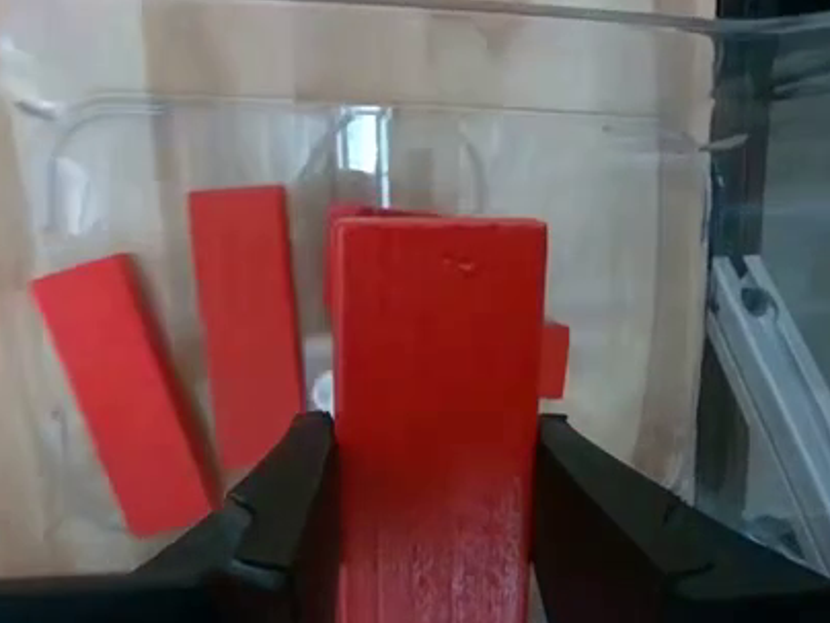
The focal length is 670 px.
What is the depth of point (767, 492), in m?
0.255
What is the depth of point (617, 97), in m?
0.224
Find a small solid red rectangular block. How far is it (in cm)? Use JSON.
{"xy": [99, 319], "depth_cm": 20.6}
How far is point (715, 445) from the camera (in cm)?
25.1
